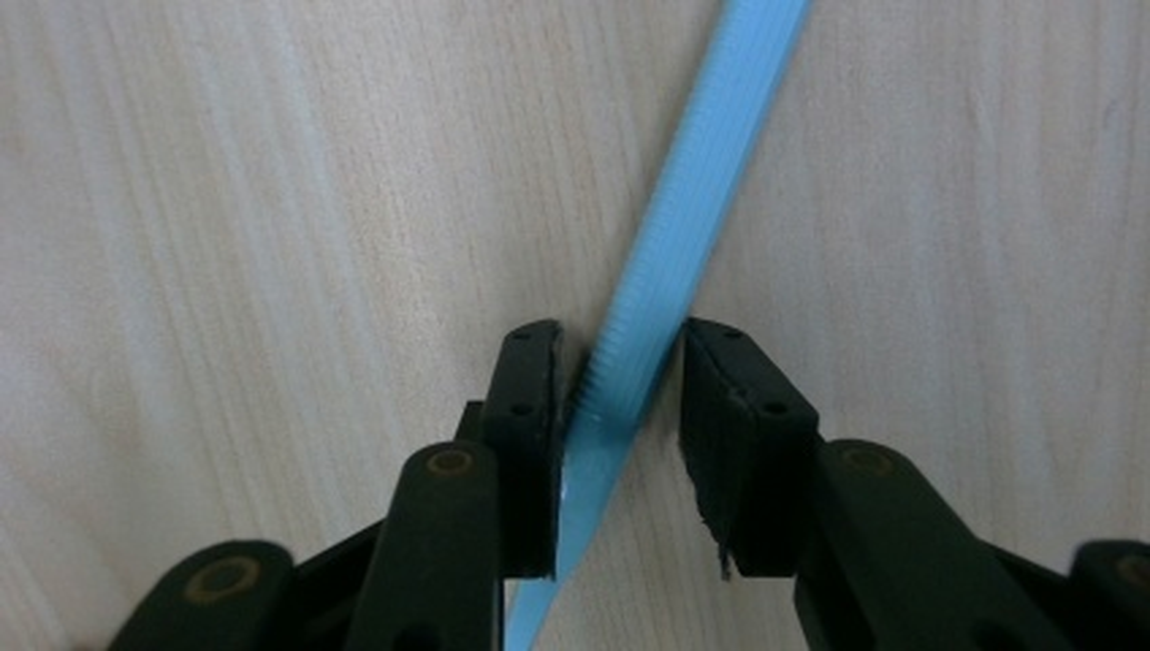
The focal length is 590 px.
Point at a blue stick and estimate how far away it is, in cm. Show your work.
Location: (676, 229)
Edges: (608, 306), (676, 332)
Apparent span = sqrt((676 - 608)**2 + (332 - 306)**2) = 73 px
Actual span ~ 1.3 cm
Distance = focal length * actual span / apparent span = 590 * 1.3 / 73 = 10.5 cm
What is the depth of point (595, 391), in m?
0.091
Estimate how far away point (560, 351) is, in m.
0.097
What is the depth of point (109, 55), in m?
0.096
